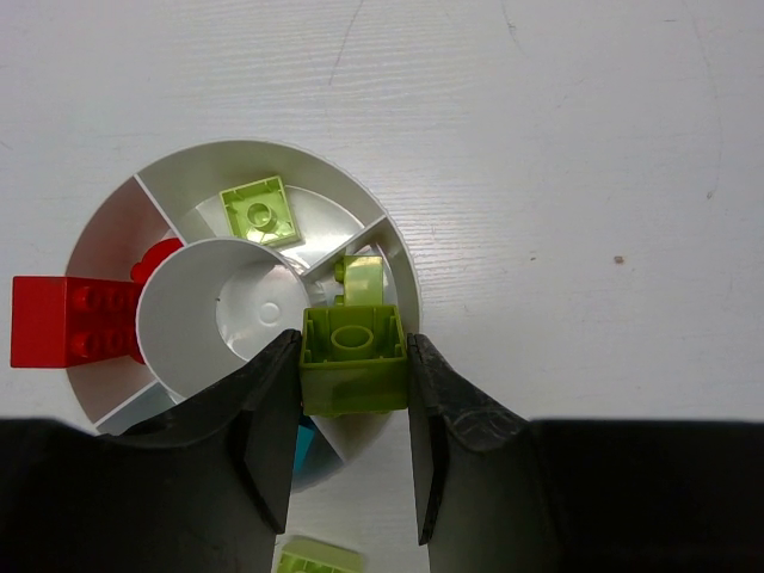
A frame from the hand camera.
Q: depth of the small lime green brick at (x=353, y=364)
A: I'd estimate 13.6 cm.
